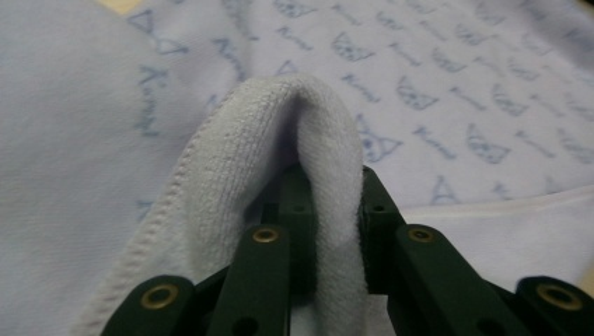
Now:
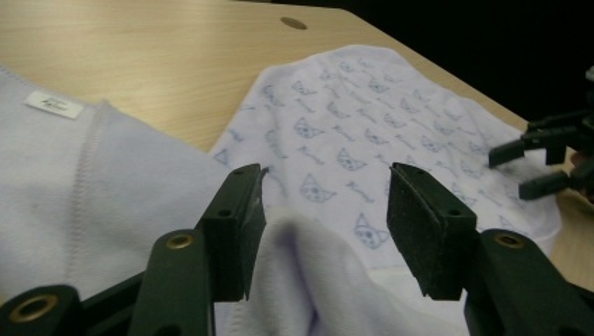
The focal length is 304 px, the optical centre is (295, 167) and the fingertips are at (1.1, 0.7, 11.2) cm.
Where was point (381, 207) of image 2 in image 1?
[389, 110]
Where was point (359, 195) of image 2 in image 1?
[358, 92]
